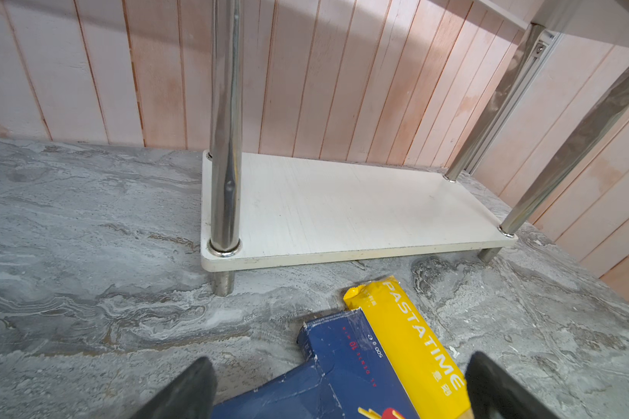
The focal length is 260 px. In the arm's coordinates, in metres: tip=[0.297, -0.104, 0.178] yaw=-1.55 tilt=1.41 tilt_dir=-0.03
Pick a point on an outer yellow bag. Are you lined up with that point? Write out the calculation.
Outer yellow bag: at (427, 371)
Where the gripper would land if lowered straight down: below the picture
Offset right in the picture ≈ 0.134 m
Offset up in the picture ≈ 0.079 m
Picture right, in the arm's axes = (cos(yaw), sin(yaw)) = (cos(-1.55), sin(-1.55)) = (0.021, -1.000)
Picture up, in the arm's axes = (-sin(yaw), cos(yaw)) = (1.000, 0.021)
Move = offset right * picture right + offset up * picture up = 0.134 * (0.021, -1.000) + 0.079 * (1.000, 0.021) = (0.082, -0.132) m
Target = tip + move = (0.297, -0.104) + (0.082, -0.132) = (0.379, -0.236) m
Length of the move = sqrt(0.082^2 + (-0.132)^2) = 0.155 m
Lined up (within 0.02 m)? 0.155 >= 0.02, so no
